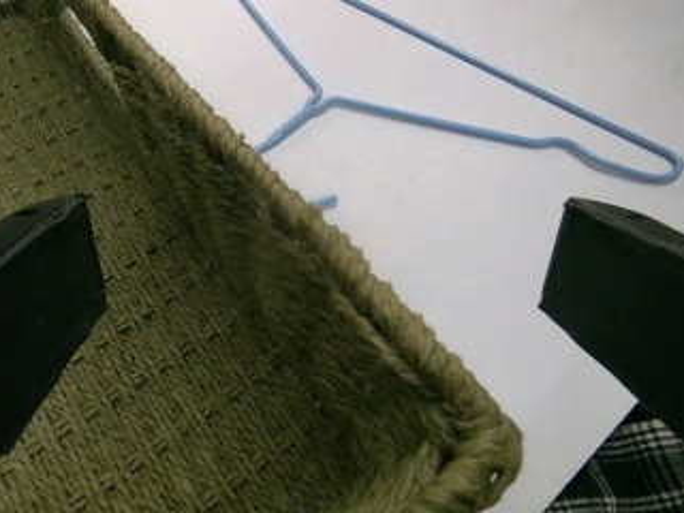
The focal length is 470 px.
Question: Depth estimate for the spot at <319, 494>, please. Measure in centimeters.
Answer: In this image, the depth of the spot at <319, 494> is roughly 17.3 cm.

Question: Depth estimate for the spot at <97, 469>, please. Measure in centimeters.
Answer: In this image, the depth of the spot at <97, 469> is roughly 16.3 cm.

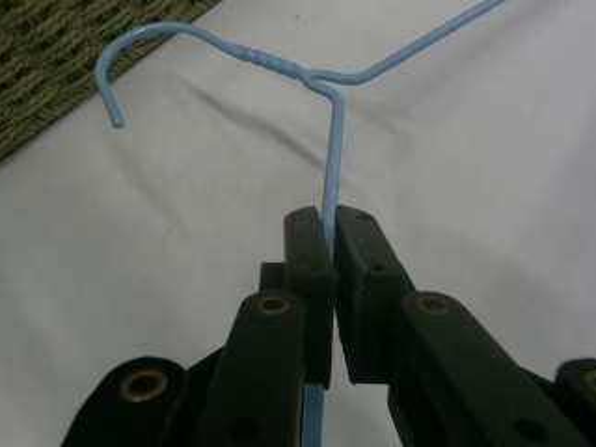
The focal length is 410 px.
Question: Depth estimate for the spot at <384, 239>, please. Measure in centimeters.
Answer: In this image, the depth of the spot at <384, 239> is roughly 8.4 cm.

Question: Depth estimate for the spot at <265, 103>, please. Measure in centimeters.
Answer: In this image, the depth of the spot at <265, 103> is roughly 19.5 cm.

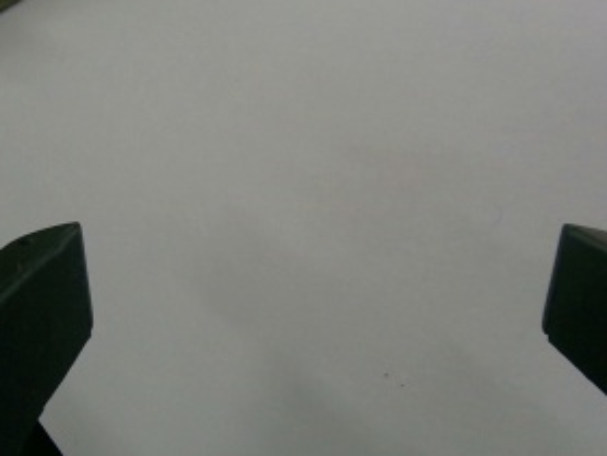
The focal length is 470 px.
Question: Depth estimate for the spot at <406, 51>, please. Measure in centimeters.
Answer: In this image, the depth of the spot at <406, 51> is roughly 28.6 cm.

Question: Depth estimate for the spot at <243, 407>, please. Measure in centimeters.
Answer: In this image, the depth of the spot at <243, 407> is roughly 18.7 cm.

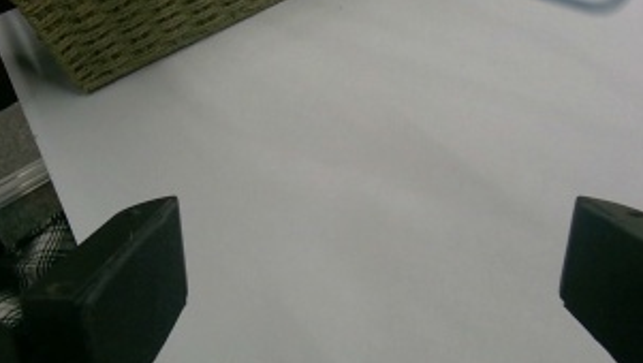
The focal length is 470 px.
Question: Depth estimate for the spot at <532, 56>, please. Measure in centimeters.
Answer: In this image, the depth of the spot at <532, 56> is roughly 34.2 cm.

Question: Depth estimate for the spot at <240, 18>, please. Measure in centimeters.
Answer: In this image, the depth of the spot at <240, 18> is roughly 41.0 cm.

